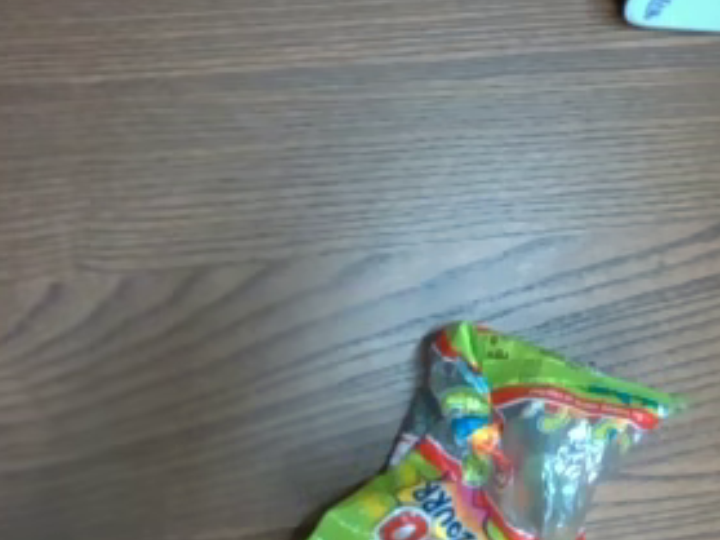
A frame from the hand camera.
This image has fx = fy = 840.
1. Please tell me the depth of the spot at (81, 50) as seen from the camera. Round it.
approx. 0.42 metres
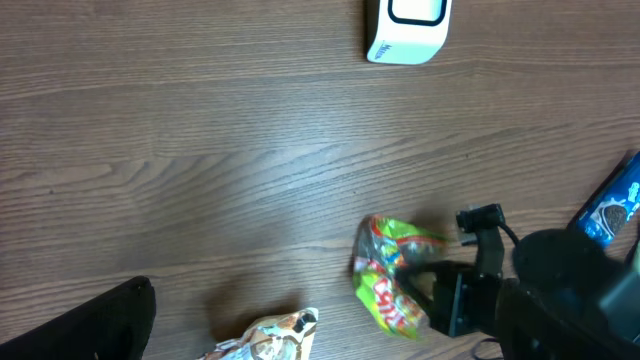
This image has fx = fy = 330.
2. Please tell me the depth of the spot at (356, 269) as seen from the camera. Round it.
approx. 0.41 metres
